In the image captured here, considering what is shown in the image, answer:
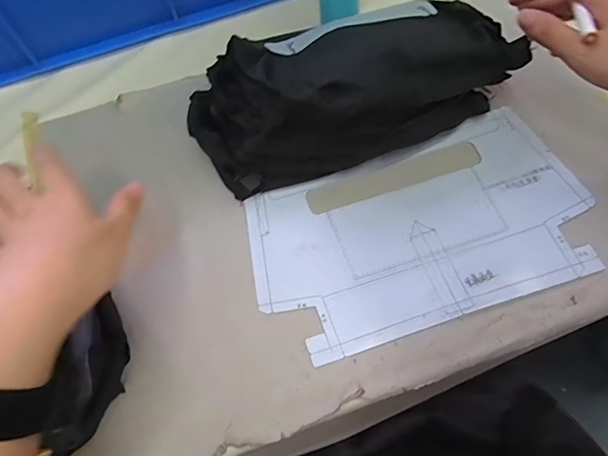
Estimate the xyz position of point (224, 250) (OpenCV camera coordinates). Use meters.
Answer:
(-0.071, 0.020, 0.376)

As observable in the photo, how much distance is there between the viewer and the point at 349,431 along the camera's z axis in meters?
0.470

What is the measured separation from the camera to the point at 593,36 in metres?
0.330

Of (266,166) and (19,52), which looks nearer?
(266,166)

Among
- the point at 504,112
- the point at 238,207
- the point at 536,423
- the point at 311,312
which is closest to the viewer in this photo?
the point at 311,312

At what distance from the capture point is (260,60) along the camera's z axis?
367 millimetres

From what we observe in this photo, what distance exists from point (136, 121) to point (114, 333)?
0.228m

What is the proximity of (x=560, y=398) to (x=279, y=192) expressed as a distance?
1081mm

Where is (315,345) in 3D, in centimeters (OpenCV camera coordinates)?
(0.9, 9.3, 33.6)

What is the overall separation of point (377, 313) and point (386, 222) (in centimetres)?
8.3

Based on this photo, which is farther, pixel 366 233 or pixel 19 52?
pixel 19 52

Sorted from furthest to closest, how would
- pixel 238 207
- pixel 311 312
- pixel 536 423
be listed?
1. pixel 536 423
2. pixel 238 207
3. pixel 311 312

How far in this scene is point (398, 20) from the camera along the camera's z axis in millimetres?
402

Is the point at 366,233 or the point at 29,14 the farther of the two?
the point at 29,14

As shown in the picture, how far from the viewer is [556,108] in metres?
0.437

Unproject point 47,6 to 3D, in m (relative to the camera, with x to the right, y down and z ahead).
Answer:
(-0.255, -0.220, 0.423)

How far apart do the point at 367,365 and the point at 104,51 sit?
439 millimetres

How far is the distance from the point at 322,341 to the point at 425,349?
0.081 m

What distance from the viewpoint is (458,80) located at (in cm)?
37.0

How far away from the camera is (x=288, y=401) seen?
0.318 m

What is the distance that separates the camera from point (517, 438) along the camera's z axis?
0.468 m

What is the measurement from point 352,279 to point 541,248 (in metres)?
0.163

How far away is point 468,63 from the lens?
363 millimetres
